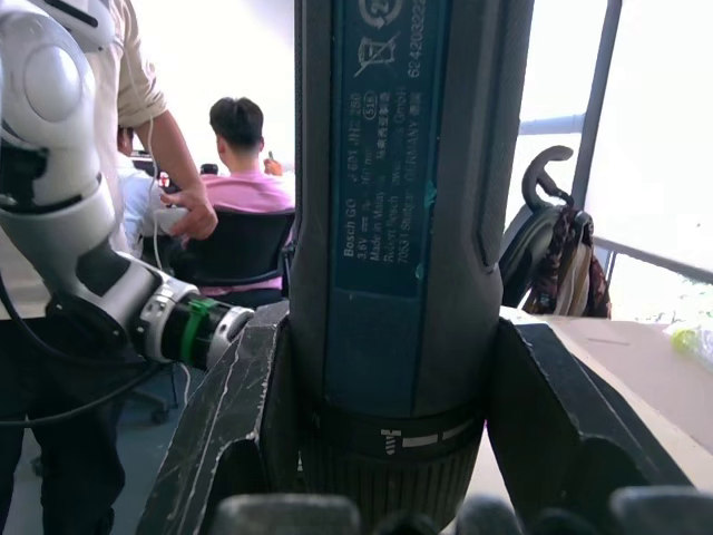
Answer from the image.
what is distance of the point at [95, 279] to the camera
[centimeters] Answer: 30.0 cm
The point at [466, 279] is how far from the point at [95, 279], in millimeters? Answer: 306 mm
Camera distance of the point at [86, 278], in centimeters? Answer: 29.7 cm
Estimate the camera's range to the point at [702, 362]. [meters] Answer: 0.512 m
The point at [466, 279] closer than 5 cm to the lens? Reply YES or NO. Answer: NO
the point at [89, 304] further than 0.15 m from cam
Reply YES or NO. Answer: YES
